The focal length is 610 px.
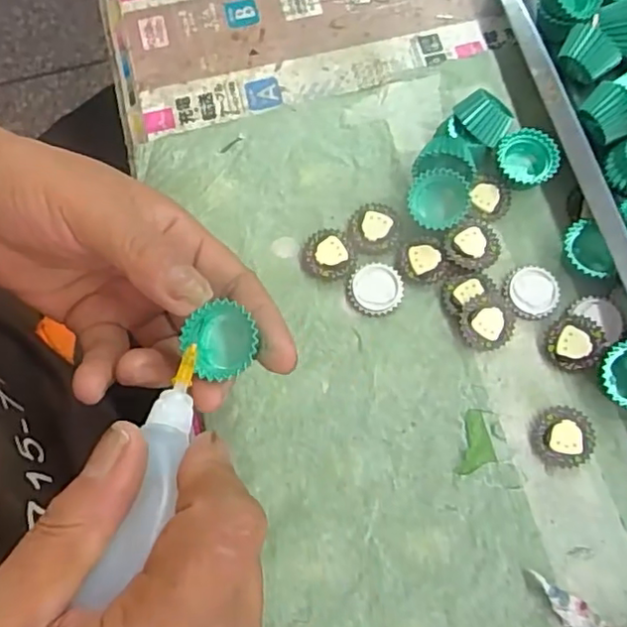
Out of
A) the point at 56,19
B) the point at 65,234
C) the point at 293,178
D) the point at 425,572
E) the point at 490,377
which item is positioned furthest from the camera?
the point at 56,19

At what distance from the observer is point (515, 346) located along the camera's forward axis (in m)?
0.315

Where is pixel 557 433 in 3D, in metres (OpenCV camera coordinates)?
(0.118, 0.058, 0.296)

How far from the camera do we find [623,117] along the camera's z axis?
32.4 cm

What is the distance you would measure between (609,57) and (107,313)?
0.298 meters

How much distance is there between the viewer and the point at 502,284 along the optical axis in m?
0.322

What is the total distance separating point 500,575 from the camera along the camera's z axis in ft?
0.925

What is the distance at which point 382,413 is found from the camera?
30.4cm

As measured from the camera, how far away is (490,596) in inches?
10.99

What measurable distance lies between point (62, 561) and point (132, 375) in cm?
8.7

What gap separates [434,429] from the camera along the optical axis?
0.993ft

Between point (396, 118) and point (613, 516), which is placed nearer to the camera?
point (613, 516)

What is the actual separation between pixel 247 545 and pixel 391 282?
183mm

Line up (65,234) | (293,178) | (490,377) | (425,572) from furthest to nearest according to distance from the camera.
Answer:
(293,178) > (490,377) > (425,572) > (65,234)

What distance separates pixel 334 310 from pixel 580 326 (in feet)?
0.406

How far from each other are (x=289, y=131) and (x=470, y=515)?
22.7cm

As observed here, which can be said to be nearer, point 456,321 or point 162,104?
point 456,321

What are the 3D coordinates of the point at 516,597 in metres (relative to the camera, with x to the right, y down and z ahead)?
(0.092, 0.129, 0.279)

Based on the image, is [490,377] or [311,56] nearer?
[490,377]

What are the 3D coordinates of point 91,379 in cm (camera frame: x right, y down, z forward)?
(-8.8, 2.6, 24.2)

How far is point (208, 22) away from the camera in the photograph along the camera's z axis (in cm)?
37.3

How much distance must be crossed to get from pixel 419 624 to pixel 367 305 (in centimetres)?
15.2

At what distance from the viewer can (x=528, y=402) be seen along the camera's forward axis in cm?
30.6
